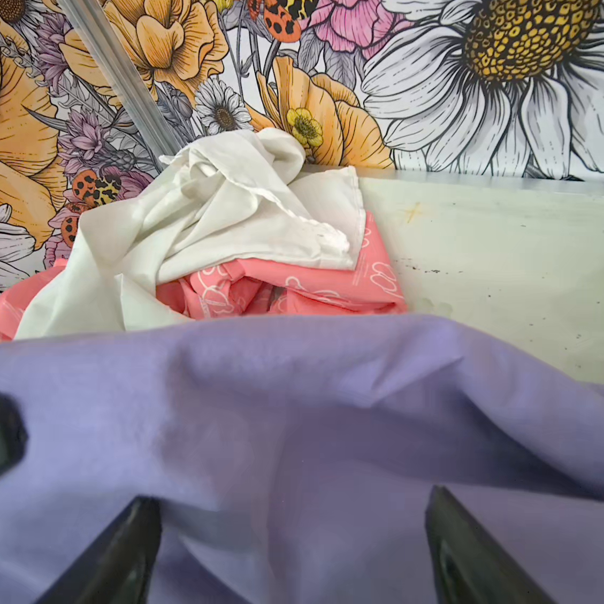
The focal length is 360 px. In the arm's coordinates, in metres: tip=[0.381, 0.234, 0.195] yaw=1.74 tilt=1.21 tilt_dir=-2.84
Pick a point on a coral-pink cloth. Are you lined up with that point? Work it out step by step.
Coral-pink cloth: pixel (250, 286)
Spot straight below the gripper: (385, 582)
Offset right in the picture ≈ -0.085 m
Offset up in the picture ≈ 0.220 m
Picture right, in the arm's axes = (cos(yaw), sin(yaw)) = (cos(1.74), sin(1.74)) = (-0.168, 0.986)
Picture up, in the arm's axes = (-sin(yaw), cos(yaw)) = (-0.986, -0.168)
Move = offset right · picture right + offset up · picture up = -0.085 · (-0.168, 0.986) + 0.220 · (-0.986, -0.168) = (-0.203, -0.121) m
New position = tip + move = (0.381, 0.234) + (-0.203, -0.121) = (0.178, 0.113) m
Length of the move = √((-0.203)² + (-0.121)²) = 0.236 m
Lined up (within 0.02 m)? 0.236 ≥ 0.02, so no
